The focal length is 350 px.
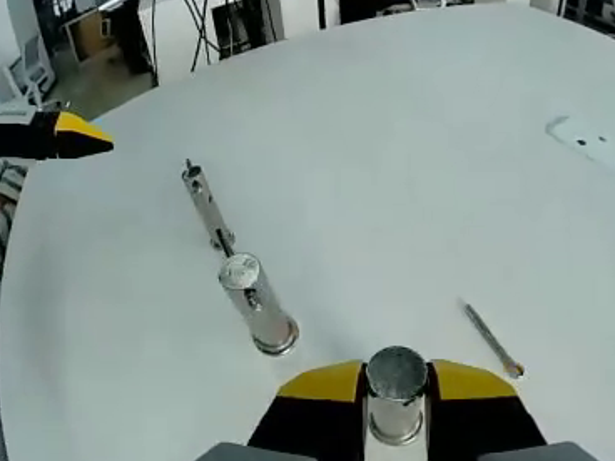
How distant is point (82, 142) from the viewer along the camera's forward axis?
0.664 ft

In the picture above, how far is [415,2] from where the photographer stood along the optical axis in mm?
1878

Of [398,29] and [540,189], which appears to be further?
[398,29]

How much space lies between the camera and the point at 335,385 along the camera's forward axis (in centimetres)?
9.6

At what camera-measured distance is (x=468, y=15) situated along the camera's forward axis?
589 mm

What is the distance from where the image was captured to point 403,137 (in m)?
0.306

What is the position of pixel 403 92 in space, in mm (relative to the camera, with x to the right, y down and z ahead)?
(105, -156, 366)

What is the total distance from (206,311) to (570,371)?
219 mm

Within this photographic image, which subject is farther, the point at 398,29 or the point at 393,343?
the point at 398,29

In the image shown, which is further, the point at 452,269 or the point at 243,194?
the point at 243,194

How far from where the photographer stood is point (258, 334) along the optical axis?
0.179 metres

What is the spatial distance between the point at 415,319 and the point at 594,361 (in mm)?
112

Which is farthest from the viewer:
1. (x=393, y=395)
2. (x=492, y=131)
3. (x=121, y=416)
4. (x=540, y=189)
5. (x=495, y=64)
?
(x=495, y=64)

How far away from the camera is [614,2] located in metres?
2.324

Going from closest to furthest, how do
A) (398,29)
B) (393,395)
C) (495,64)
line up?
(393,395)
(495,64)
(398,29)

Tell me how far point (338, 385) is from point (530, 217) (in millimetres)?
203

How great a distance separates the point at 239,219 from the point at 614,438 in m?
0.286

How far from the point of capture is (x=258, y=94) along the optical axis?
41.0cm

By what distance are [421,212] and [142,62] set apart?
11.614 feet

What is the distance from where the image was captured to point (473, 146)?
0.284m

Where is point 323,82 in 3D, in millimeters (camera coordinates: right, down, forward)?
(15, -180, 407)

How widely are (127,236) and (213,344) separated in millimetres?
137

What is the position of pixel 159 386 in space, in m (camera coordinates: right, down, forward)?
(-0.092, 0.092, 0.184)
